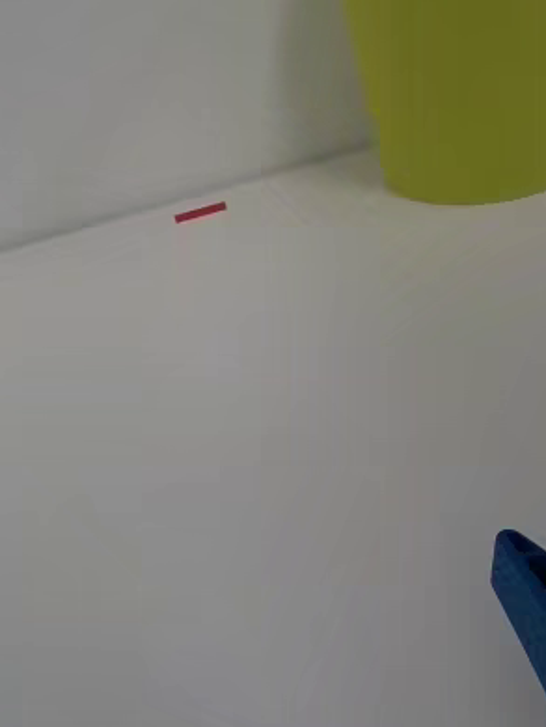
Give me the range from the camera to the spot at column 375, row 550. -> 0.286 m
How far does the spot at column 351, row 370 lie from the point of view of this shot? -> 0.397 m
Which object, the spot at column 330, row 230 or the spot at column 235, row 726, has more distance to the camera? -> the spot at column 330, row 230
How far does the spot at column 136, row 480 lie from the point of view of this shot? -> 0.355 m
